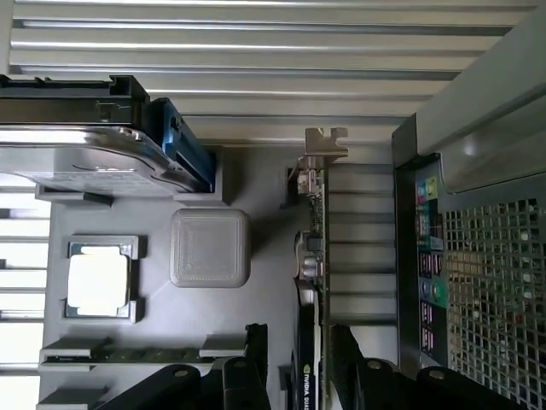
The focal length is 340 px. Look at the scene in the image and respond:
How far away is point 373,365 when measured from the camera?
96mm

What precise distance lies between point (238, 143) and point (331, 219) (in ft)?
0.32

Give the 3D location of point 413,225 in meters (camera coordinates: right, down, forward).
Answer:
(0.105, 0.013, 0.250)

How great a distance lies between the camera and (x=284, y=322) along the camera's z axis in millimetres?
256

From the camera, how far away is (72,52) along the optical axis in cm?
28.3

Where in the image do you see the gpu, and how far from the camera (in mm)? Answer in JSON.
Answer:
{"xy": [313, 256], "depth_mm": 190}

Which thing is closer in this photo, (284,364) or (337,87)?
(284,364)

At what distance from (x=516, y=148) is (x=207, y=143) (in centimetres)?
20.7

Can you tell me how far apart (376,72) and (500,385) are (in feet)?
0.77

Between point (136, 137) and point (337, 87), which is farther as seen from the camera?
point (337, 87)

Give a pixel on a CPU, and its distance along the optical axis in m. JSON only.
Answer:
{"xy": [98, 283], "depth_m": 0.243}

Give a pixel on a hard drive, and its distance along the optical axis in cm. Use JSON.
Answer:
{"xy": [85, 158], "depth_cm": 13.9}

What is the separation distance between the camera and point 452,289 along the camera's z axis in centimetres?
20.3

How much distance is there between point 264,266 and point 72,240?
0.15 meters

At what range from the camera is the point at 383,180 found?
27.1cm

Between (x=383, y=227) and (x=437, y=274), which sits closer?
(x=437, y=274)

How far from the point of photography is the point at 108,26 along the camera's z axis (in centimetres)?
28.4

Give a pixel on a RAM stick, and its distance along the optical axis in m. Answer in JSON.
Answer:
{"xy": [128, 353], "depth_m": 0.243}

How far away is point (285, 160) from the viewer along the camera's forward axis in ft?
0.88

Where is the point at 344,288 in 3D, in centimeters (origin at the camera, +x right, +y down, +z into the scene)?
(5.7, 6.2, 26.4)

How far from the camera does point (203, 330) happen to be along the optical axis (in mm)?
256
